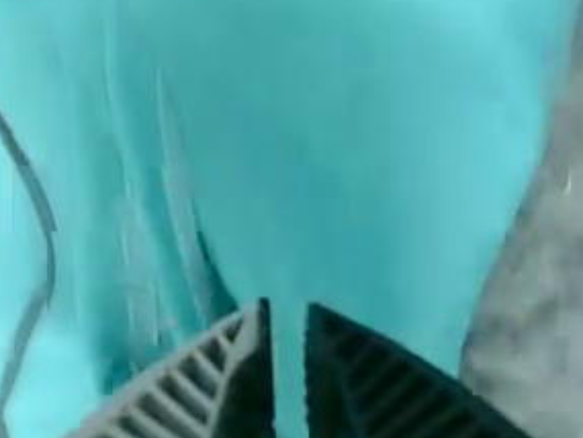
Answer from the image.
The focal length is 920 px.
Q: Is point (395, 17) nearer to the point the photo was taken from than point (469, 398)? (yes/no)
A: no
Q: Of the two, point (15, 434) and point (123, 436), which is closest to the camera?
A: Point (123, 436) is closer to the camera.
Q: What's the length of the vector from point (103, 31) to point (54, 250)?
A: approx 0.046 m
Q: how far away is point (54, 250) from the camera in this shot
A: 0.191 m from the camera.
